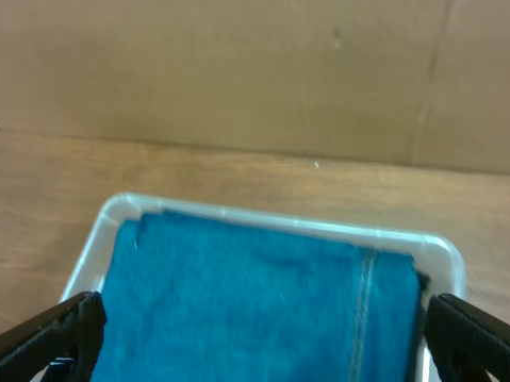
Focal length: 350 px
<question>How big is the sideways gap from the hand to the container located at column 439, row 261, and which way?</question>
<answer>15.6 cm to the right.</answer>
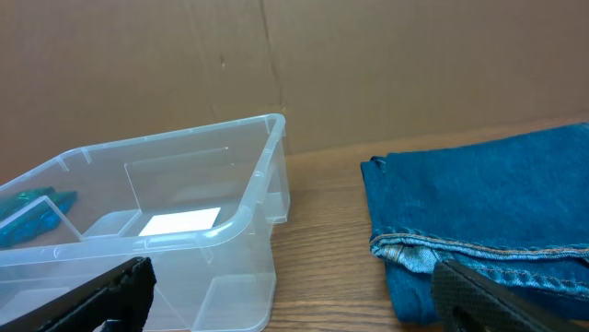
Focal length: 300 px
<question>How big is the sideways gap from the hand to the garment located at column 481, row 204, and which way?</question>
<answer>19.8 cm to the right.</answer>
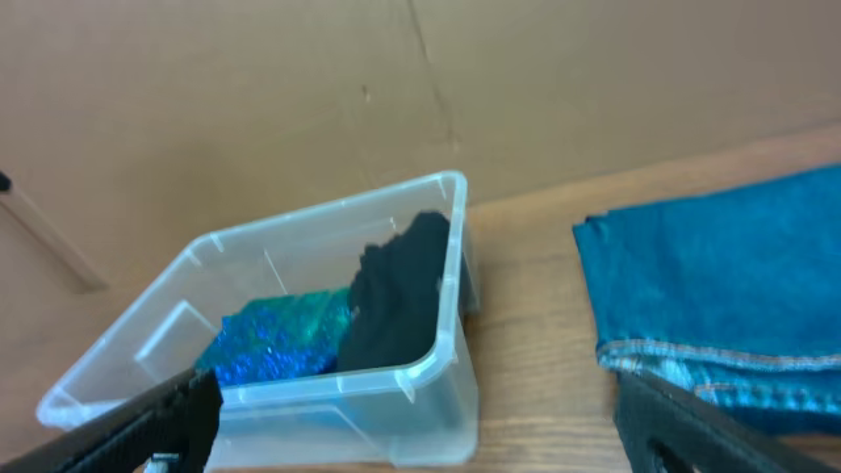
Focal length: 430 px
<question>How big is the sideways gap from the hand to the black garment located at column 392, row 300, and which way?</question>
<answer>2.5 cm to the left.</answer>
